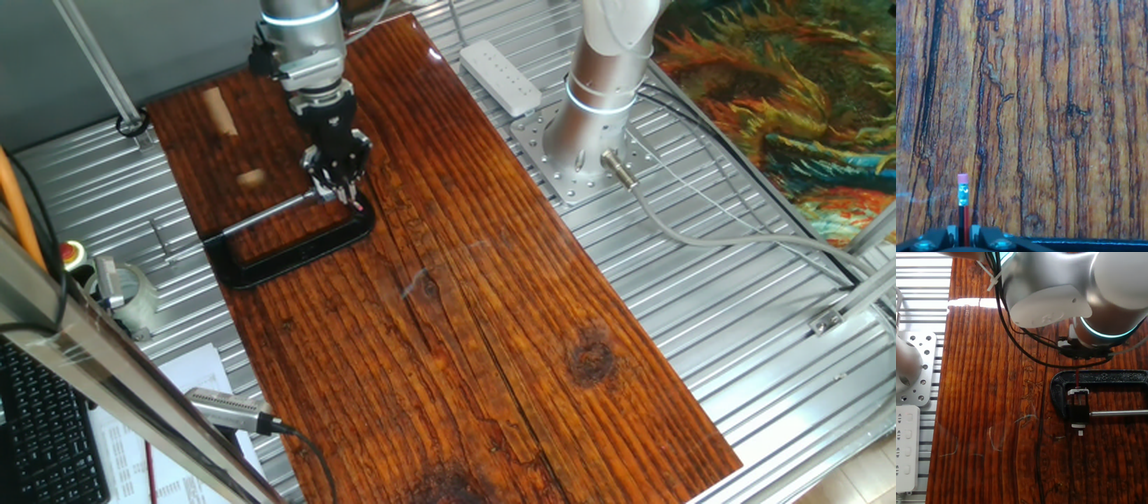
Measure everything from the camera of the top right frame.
Prompt: the depth at the surface at 903,185? Report lengths in metres. Format: JSON
Response: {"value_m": 0.309}

Prompt: Depth to the surface at 924,24, please. Report lengths in metres. Format: JSON
Response: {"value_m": 0.326}

Prompt: Depth to the surface at 1069,218, please. Report lengths in metres. Format: JSON
Response: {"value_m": 0.327}

Prompt: What distance is the surface at 897,100 from the camera at? Report lengths in metres. Format: JSON
Response: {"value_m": 0.316}

Prompt: 0.1 meters — is the surface at 955,8 closer than that to the camera? Format: JSON
Response: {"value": false}

Prompt: Depth of the surface at 1030,205 from the viewer? Report lengths in metres. Format: JSON
Response: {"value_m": 0.323}

Prompt: What is the true 3D distance from the surface at 897,100 to the surface at 903,185? Report lengths in metres. Format: JSON
Response: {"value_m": 0.068}

Prompt: please estimate depth for the surface at 1010,190
Report lengths in metres. Format: JSON
Response: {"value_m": 0.322}

